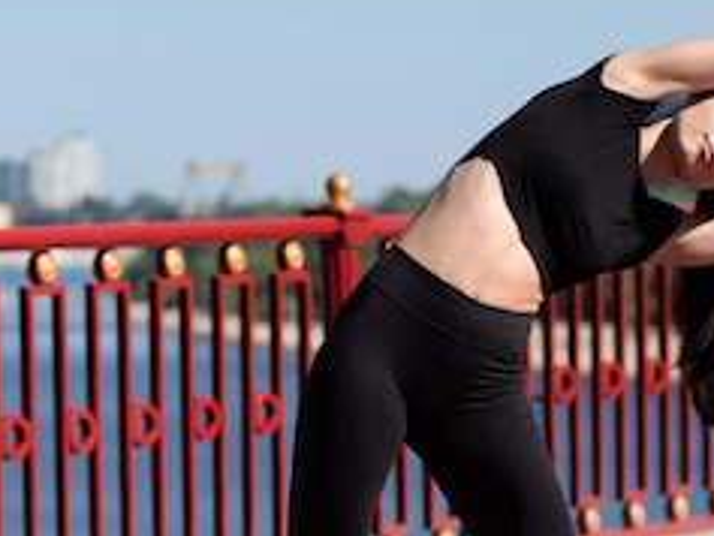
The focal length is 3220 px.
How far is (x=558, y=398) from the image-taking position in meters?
11.9

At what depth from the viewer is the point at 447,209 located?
5.87 meters

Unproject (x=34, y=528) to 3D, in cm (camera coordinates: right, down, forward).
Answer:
(-101, 81, 999)

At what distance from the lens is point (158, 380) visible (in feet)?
34.4

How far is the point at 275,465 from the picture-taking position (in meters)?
10.9

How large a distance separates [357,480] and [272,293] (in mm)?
4925

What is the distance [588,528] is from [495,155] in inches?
247

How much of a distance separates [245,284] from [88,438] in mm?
921

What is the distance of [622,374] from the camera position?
11915 millimetres

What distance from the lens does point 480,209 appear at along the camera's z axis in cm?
584

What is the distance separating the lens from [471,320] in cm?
584

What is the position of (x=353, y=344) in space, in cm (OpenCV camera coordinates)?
(-1, 14, 585)

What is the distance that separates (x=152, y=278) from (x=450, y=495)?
13.9 feet

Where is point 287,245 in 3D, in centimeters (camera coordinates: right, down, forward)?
(-23, -8, 1070)

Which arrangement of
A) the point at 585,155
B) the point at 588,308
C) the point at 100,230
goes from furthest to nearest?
the point at 588,308 > the point at 100,230 > the point at 585,155

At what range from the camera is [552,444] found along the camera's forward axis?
11.6 meters

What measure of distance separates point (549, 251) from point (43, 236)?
12.8 feet

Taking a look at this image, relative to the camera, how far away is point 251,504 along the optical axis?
35.8 ft

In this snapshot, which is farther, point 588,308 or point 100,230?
point 588,308

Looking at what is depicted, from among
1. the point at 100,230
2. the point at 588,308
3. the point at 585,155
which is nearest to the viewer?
the point at 585,155

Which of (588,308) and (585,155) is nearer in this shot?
(585,155)

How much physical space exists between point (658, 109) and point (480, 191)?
375mm
